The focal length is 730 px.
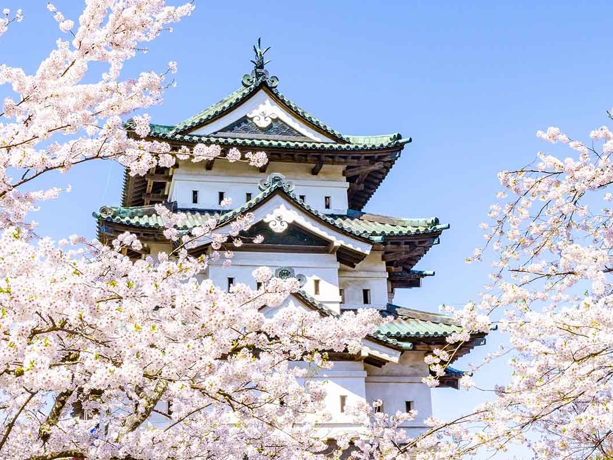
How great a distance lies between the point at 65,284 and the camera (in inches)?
237

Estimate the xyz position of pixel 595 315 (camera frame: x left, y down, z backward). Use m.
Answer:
(-2.62, 0.78, -6.71)

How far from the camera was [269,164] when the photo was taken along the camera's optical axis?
20716 mm

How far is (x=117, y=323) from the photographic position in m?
6.55

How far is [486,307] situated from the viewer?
10.00 meters

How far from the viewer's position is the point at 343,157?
20.6m

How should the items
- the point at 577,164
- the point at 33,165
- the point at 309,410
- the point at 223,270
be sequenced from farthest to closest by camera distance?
1. the point at 223,270
2. the point at 309,410
3. the point at 577,164
4. the point at 33,165

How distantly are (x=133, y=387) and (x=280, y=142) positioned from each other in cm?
1280

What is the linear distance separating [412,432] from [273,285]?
11254 mm

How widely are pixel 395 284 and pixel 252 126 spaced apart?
21.4 ft

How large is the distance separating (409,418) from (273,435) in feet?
25.0

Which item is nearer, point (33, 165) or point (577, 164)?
point (33, 165)

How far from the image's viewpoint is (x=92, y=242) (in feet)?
35.9

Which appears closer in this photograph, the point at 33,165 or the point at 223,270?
the point at 33,165

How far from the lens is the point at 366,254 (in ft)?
62.2

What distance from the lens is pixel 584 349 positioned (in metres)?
7.03

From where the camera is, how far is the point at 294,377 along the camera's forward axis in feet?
41.0

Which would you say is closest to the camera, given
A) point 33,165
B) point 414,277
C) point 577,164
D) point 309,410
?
point 33,165

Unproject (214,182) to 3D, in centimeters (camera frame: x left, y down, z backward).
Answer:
(254, -131, -2021)

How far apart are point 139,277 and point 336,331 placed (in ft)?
8.22

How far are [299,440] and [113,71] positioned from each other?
6.89 m

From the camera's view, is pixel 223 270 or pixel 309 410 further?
pixel 223 270

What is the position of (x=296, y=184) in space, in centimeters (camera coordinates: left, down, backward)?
(30, -130, -2092)
